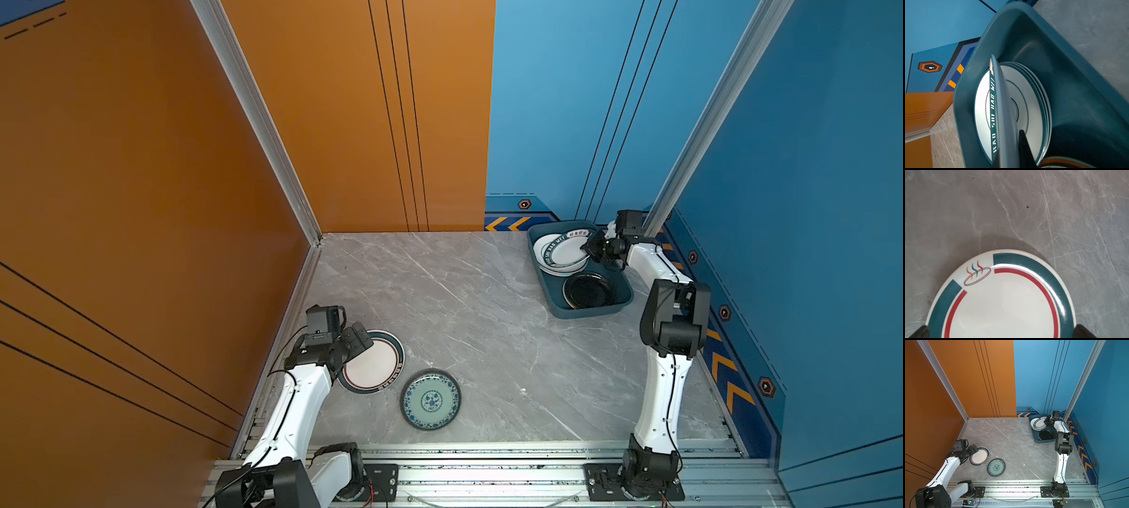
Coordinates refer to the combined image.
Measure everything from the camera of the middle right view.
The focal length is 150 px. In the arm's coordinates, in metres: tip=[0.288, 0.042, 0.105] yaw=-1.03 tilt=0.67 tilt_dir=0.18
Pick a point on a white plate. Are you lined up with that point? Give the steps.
White plate: pixel (1002, 326)
Going straight down, the gripper lands at: (983, 305)
Error right in the image ~ 0.023 m
Error up in the image ~ -0.024 m
Image right, in the arm's axes = (cos(yaw), sin(yaw)) = (cos(-1.03), sin(-1.03)) = (0.515, -0.857)
Image up, in the arm's axes = (-sin(yaw), cos(yaw)) = (0.857, 0.515)
Move = error right * image right + error up * image up = 0.023 * (0.515, -0.857) + (-0.024) * (0.857, 0.515) = (-0.009, -0.032) m
Goal = tip + move = (0.288, 0.042) + (-0.009, -0.032) = (0.279, 0.010) m
Distance to move = sqrt((-0.009)**2 + (-0.032)**2) = 0.033 m
Lined up (within 0.02 m)? 0.033 >= 0.02, so no
